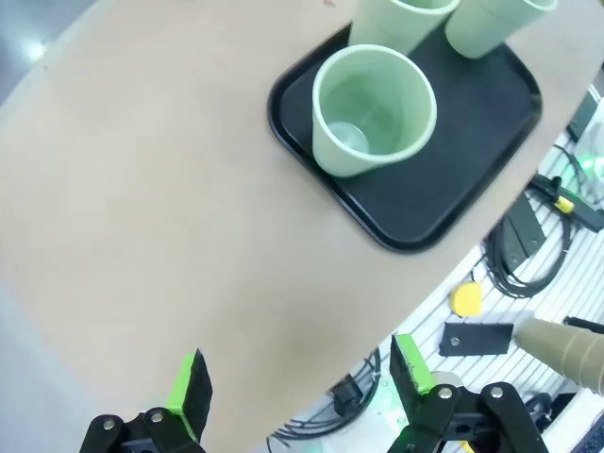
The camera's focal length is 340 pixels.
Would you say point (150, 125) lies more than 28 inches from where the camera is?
no
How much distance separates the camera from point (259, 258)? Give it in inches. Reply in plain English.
About 14.9 inches from the camera.
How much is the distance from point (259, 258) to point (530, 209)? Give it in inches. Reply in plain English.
I'd say 19.4 inches.
